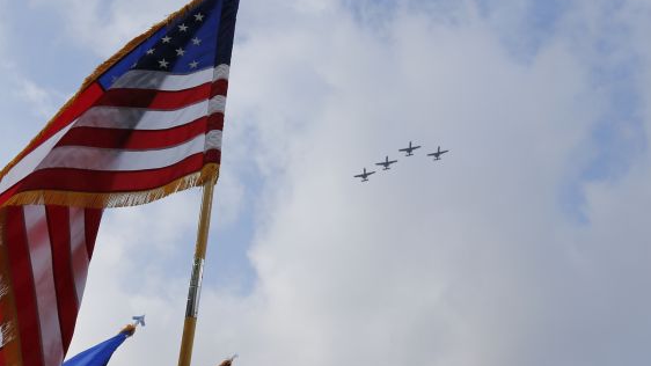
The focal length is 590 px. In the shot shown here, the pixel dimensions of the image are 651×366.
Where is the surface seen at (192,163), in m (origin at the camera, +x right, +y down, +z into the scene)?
(-1.28, -0.18, 5.54)

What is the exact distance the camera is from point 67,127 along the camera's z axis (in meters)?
5.63

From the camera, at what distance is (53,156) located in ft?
17.6

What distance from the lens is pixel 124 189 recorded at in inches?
220

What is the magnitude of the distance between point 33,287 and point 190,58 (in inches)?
109

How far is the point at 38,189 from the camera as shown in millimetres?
5210

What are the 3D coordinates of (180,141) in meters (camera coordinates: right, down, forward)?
(-1.45, -0.41, 5.72)

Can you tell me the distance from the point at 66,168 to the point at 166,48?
5.47ft

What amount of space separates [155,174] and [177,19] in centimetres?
177

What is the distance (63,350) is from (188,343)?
2084 millimetres

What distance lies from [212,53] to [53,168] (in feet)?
6.45

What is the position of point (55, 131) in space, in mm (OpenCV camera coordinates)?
(-2728, -520, 5760)

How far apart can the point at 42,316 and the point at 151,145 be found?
77.0 inches

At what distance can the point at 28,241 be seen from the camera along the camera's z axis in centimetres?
545

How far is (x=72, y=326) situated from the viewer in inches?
224

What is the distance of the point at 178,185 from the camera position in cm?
551

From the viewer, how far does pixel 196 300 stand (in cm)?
463

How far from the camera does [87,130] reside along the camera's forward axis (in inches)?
222
